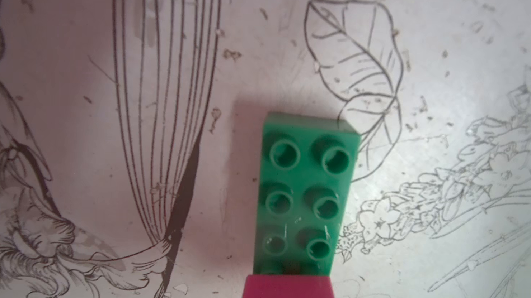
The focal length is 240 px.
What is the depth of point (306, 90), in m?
0.090
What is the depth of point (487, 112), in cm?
9.2
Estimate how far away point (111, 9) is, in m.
0.080
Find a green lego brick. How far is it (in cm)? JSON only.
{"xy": [310, 148], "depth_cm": 7.7}
